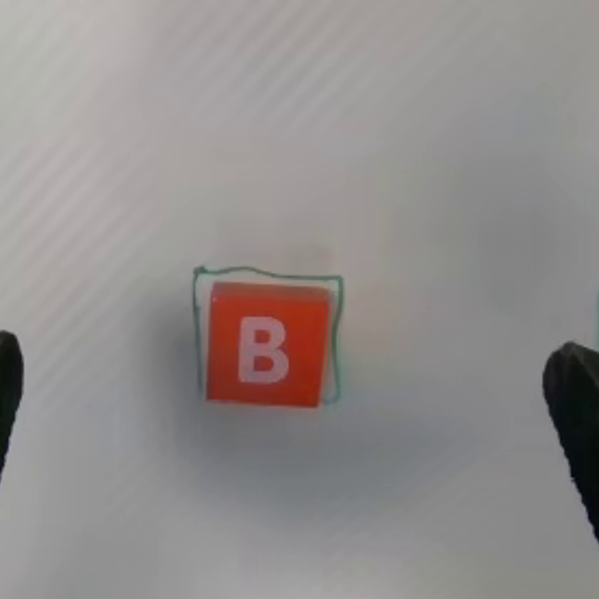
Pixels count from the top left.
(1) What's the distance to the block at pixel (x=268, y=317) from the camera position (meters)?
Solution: 0.177
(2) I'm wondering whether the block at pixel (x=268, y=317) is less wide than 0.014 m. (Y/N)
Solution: N.
